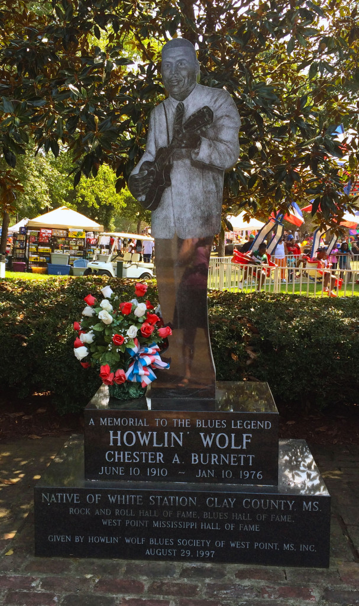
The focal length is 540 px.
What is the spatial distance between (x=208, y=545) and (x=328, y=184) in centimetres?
411

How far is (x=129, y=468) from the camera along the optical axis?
3.67 m

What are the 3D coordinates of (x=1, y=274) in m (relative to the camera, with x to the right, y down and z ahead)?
(-5.36, -0.85, 16.33)

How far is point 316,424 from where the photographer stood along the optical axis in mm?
5984

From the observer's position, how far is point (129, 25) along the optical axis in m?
6.43

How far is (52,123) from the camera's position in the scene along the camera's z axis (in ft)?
17.2

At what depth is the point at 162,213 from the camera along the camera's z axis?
393 centimetres

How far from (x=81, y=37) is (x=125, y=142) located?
307 centimetres

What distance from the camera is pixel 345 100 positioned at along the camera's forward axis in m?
7.62

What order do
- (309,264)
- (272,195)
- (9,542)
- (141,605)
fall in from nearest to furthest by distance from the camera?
1. (141,605)
2. (9,542)
3. (272,195)
4. (309,264)

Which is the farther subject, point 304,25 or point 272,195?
point 272,195

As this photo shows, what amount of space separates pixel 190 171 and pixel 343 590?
112 inches

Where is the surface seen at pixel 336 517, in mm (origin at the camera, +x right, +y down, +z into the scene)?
(1160, 1581, 3998)

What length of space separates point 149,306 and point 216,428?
1.04m

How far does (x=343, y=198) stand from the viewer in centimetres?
722

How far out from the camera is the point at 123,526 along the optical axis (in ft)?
11.5

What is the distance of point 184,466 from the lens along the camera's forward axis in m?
3.65

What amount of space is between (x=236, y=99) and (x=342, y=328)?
260 cm

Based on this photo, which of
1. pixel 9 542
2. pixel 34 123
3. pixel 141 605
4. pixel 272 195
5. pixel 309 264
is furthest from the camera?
pixel 309 264

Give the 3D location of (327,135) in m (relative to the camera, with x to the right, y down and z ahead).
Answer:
(1.51, -1.71, 5.54)

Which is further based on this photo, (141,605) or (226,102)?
(226,102)

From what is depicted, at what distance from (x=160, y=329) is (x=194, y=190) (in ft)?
3.34
